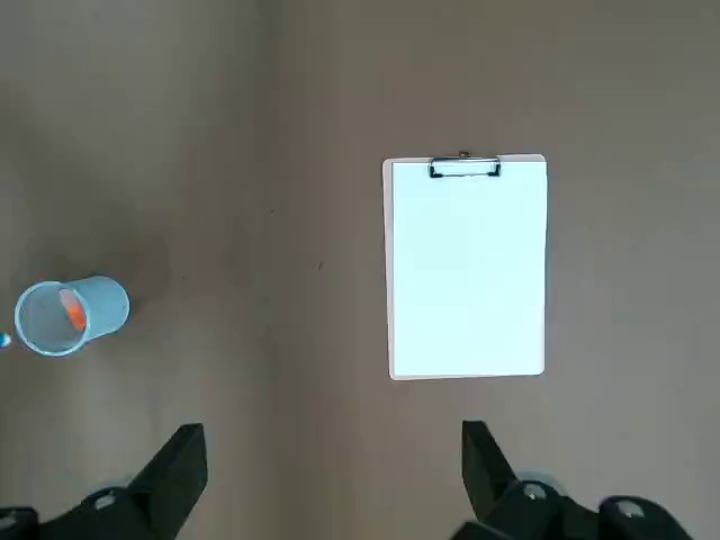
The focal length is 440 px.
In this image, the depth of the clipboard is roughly 599 mm.
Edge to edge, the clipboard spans 223 mm.
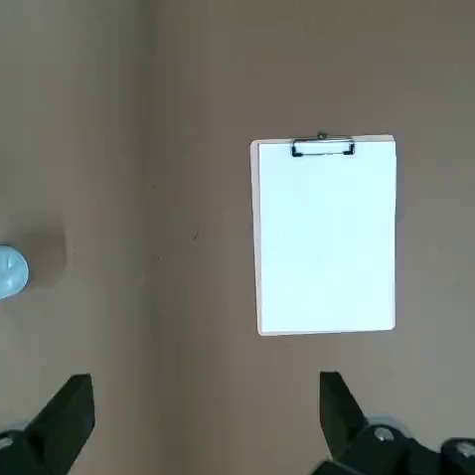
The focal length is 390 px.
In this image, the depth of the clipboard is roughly 597 mm.
